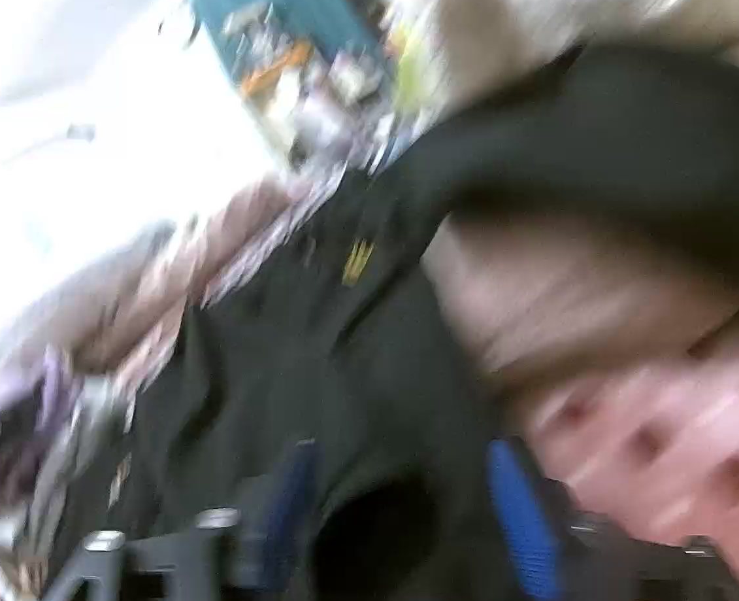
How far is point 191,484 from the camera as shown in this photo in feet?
0.834

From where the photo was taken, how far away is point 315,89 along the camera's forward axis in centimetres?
260.0

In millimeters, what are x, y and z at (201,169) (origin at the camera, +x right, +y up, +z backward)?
(-1518, 1203, -3267)

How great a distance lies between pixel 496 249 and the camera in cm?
18.6

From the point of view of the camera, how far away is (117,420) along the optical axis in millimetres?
505

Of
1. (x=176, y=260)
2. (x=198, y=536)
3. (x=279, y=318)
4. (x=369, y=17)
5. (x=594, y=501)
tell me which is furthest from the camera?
(x=369, y=17)

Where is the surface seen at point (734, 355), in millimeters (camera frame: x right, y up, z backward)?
(157, -19, -118)

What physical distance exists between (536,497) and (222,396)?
0.338 m

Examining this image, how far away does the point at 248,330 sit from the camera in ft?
1.427

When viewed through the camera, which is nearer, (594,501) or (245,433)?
(594,501)

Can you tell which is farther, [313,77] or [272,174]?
[313,77]

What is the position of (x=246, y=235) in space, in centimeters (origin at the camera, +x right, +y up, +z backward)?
(-35.8, 19.1, -111.8)

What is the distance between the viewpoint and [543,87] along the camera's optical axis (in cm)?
21.6

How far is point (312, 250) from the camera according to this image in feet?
1.940

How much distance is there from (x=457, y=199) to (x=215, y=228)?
99.8 cm

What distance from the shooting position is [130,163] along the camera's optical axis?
10.684 ft

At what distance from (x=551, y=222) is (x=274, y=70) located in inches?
120.58

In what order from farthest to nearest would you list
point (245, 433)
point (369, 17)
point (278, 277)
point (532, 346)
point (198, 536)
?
1. point (369, 17)
2. point (278, 277)
3. point (245, 433)
4. point (532, 346)
5. point (198, 536)

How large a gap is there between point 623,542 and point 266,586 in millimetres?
66

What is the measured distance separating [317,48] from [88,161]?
2.214 m

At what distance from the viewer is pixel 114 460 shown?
383mm
